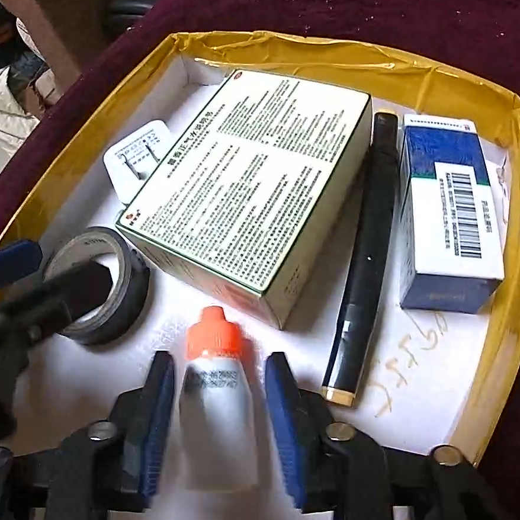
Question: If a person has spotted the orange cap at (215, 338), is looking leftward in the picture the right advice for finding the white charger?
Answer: Yes.

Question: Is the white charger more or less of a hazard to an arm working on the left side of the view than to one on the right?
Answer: More.

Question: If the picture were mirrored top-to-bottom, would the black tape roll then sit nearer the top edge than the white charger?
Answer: Yes.

